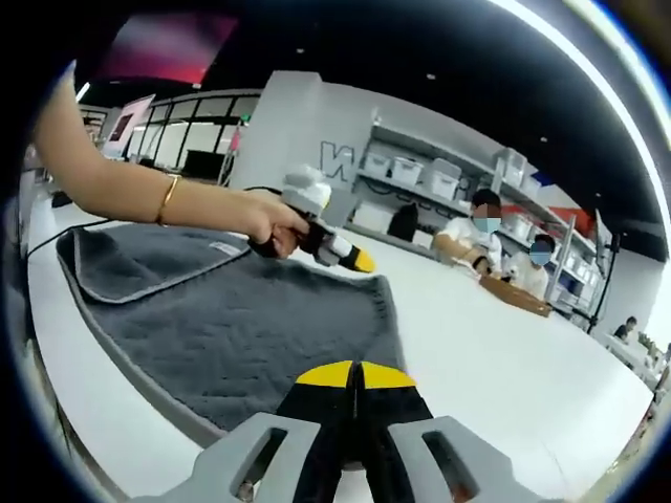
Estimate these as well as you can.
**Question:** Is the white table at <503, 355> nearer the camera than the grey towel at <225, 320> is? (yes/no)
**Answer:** No

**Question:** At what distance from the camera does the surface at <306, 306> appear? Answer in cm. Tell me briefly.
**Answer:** The depth of the surface at <306, 306> is 25.0 centimetres.

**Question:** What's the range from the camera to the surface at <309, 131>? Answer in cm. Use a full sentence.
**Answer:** The camera is separated from the surface at <309, 131> by 247.9 centimetres.

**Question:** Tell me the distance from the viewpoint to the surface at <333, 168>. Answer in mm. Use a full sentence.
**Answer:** The camera sees the surface at <333, 168> at a depth of 2627 millimetres.

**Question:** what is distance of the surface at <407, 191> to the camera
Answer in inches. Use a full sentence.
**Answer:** Along the camera's viewing axis, the surface at <407, 191> is 100.5 inches out.

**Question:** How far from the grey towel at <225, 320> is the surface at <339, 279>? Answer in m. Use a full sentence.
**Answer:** The segment joining the surface at <339, 279> and the grey towel at <225, 320> has a length of 0.225 metres.

